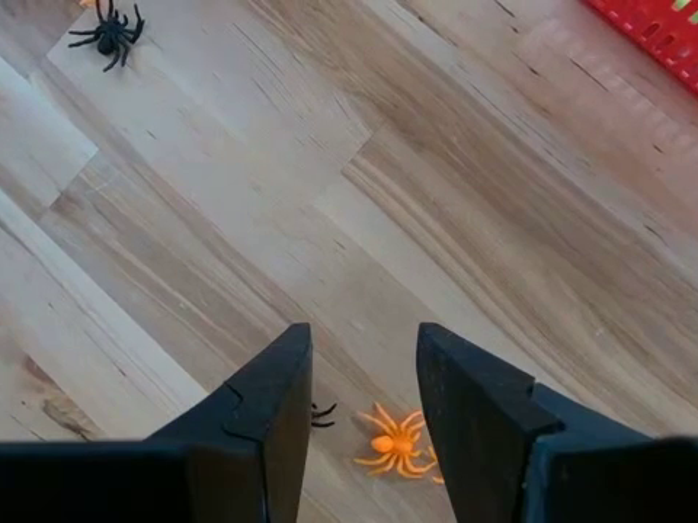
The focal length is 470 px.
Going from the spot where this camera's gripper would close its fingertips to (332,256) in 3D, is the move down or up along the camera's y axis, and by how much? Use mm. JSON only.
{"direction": "up", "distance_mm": 21}

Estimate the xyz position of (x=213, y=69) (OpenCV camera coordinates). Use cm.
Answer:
(-5.9, -8.4, 20.4)

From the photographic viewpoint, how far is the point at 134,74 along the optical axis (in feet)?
0.674

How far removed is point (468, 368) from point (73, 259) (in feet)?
0.611

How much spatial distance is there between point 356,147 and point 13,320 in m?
0.169

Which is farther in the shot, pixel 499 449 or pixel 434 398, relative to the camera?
pixel 434 398

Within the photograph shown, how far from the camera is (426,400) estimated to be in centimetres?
9.8

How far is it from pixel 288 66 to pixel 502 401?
0.176 m

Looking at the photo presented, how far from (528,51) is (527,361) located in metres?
0.127

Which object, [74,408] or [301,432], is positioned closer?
[301,432]

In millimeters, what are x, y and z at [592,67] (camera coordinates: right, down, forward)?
(99, -79, 197)

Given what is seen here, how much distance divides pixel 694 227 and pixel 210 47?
0.698ft

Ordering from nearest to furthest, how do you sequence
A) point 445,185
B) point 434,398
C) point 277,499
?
1. point 277,499
2. point 434,398
3. point 445,185

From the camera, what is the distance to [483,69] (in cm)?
19.9

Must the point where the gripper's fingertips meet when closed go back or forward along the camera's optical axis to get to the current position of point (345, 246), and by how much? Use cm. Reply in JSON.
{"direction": "forward", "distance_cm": 8.8}

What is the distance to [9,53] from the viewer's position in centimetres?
20.8

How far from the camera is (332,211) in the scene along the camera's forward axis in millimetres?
198

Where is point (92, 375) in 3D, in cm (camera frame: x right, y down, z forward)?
(-11.1, 4.9, 19.8)

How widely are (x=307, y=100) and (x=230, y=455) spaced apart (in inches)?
7.06

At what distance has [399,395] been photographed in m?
0.192

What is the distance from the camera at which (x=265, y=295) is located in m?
0.197

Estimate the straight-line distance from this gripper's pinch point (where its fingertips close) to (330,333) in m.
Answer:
0.087

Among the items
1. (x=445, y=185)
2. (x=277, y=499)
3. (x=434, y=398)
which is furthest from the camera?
(x=445, y=185)

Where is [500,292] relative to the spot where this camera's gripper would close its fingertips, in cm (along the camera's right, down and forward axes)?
(5.5, -0.7, 8.4)

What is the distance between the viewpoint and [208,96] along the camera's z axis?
0.667ft

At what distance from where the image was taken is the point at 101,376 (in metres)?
0.198

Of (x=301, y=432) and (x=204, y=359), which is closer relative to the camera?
(x=301, y=432)
